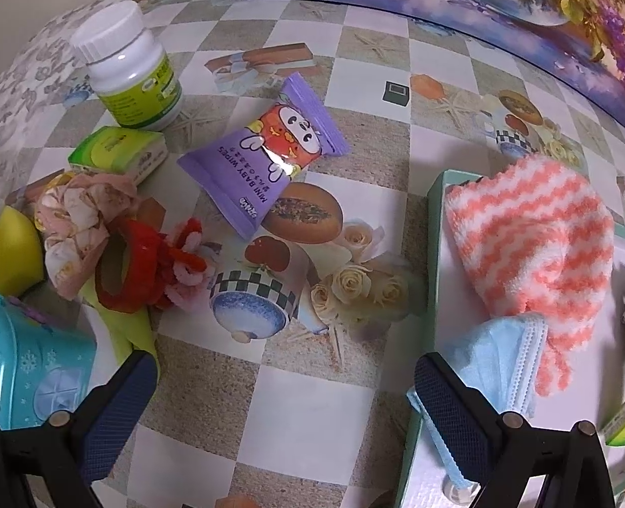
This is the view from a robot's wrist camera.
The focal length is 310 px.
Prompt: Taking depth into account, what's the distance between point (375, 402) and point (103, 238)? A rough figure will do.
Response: About 181 mm.

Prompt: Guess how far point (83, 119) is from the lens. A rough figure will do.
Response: About 215 mm.

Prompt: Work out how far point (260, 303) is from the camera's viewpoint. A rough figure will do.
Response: About 172 mm.

